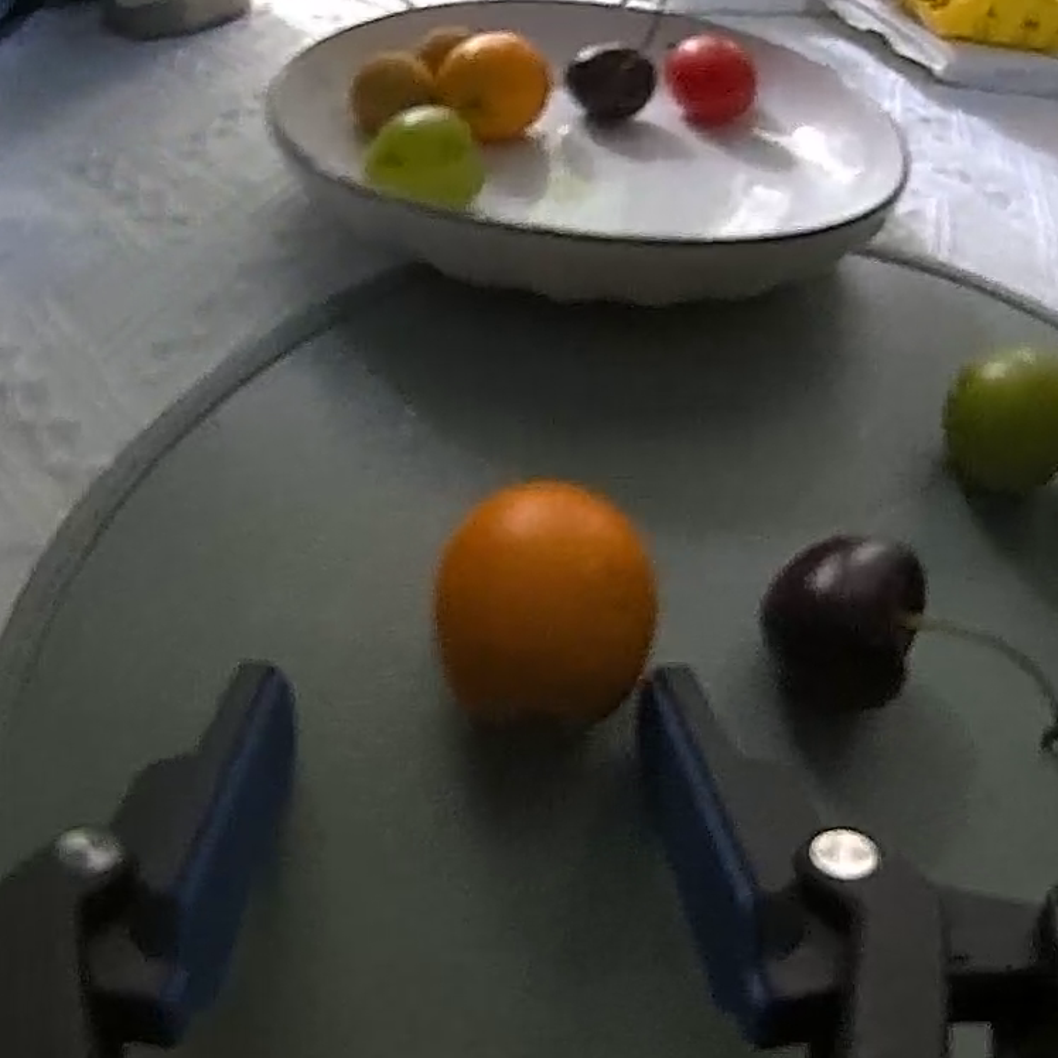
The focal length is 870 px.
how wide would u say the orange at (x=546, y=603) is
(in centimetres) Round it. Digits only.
3

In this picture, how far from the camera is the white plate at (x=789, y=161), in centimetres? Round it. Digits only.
24

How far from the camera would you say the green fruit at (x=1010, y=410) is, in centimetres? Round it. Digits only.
15

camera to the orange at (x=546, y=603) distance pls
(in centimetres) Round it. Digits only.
11

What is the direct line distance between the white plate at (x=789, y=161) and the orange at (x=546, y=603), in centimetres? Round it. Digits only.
19

